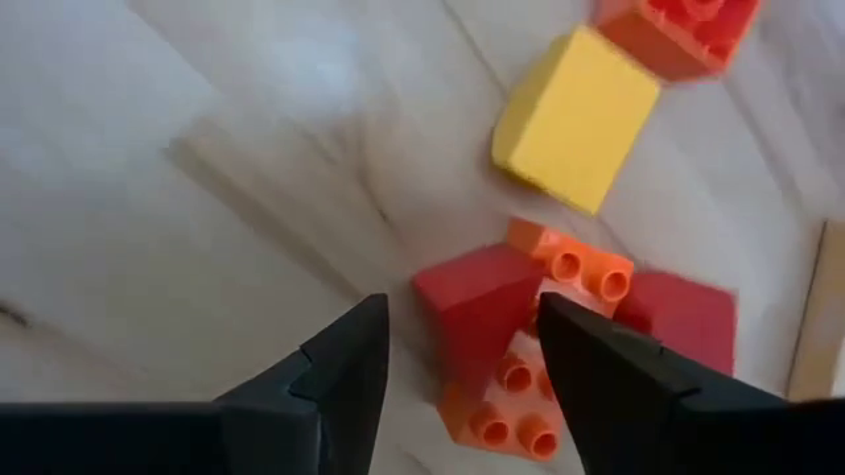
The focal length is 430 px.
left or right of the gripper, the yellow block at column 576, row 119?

right

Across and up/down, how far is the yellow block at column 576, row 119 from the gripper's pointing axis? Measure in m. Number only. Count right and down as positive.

(0.025, -0.046)

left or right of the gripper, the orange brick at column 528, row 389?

right

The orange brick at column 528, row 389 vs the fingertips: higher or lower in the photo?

lower

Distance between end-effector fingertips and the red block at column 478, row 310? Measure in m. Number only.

0.006

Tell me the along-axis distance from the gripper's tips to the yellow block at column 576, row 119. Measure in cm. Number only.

1.5

